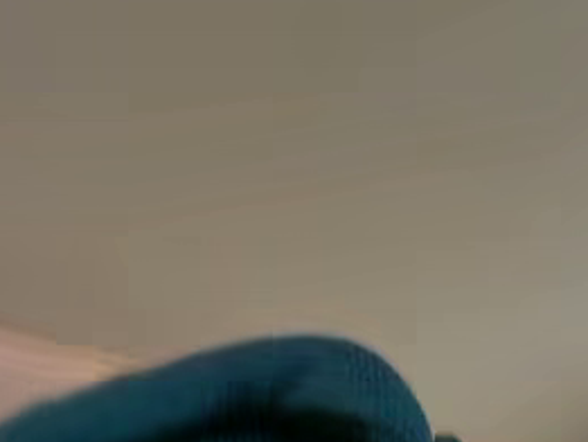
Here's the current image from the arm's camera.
distance from camera to pixel (12, 402)?
686 millimetres
distance from camera to pixel (253, 7)?
478 millimetres
distance from camera to pixel (73, 253)?
657 millimetres
distance from camera to pixel (212, 134)?
556 millimetres
distance from camera to pixel (104, 325)?
728 millimetres
